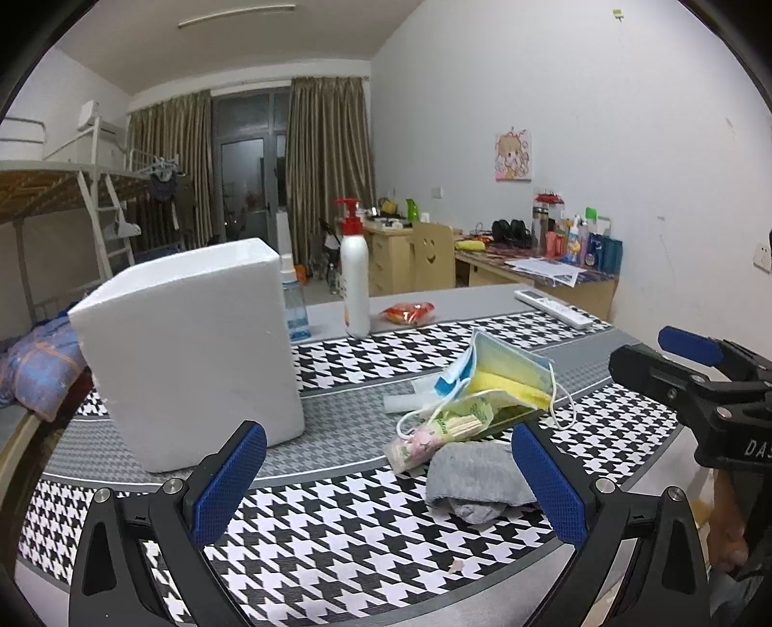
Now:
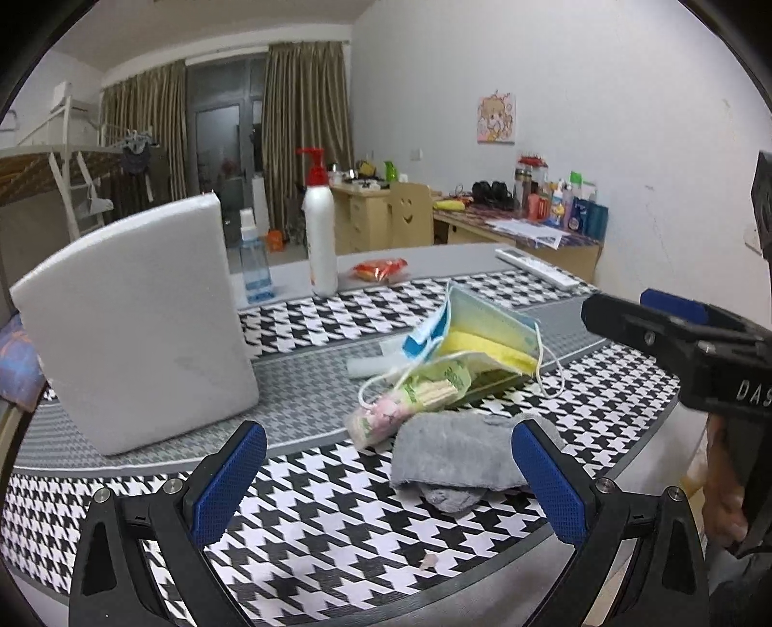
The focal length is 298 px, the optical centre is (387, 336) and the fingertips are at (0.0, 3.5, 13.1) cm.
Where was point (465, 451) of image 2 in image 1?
[488, 473]
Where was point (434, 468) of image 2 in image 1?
[463, 485]
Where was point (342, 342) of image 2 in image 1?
[377, 380]
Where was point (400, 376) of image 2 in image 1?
[432, 412]
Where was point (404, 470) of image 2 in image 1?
[437, 488]
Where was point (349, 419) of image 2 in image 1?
[388, 448]
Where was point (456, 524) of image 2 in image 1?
[480, 536]
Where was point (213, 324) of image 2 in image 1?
[270, 362]
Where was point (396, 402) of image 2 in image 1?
[430, 433]
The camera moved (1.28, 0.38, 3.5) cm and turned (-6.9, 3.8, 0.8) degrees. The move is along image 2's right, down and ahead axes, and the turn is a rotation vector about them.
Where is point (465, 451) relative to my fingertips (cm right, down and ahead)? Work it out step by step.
Same point in image 1: (488, 473)
Lens distortion: too large to triangulate
Depth by eye ≈ 15.7 cm
Right of the camera ≈ 4.4 cm
Down from the camera ≈ 6.6 cm
From the fingertips = (right, down, depth) - fingertips = (4.4, 6.6, 15.7) - (0.0, 3.5, 13.1) = (4.4, 3.1, 2.6) cm
If I closed now, would that point be between the fingertips? no
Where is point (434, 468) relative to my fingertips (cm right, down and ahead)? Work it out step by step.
Same point in image 1: (463, 485)
Lens distortion: too large to triangulate
Depth by eye ≈ 14.6 cm
Right of the camera ≈ 2.5 cm
Down from the camera ≈ 7.0 cm
From the fingertips = (right, down, depth) - fingertips = (2.5, 7.0, 14.6) - (0.0, 3.5, 13.1) = (2.5, 3.5, 1.5) cm
If I closed now, would that point be between the fingertips? no
